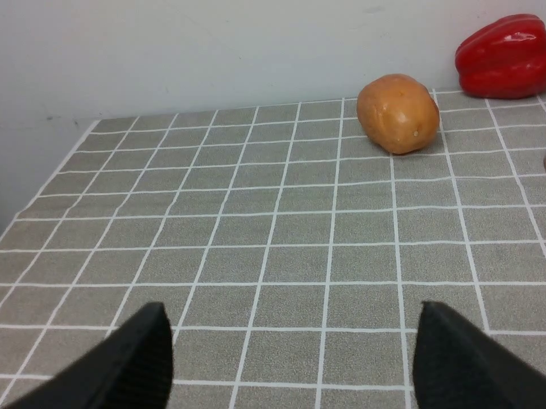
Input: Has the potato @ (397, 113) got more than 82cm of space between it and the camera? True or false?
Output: false
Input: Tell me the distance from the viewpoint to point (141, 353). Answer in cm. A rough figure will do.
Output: 10cm
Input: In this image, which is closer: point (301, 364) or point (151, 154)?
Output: point (301, 364)
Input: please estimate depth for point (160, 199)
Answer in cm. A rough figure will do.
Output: 45cm
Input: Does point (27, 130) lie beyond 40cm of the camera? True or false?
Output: true
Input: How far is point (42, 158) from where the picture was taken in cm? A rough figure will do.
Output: 67cm
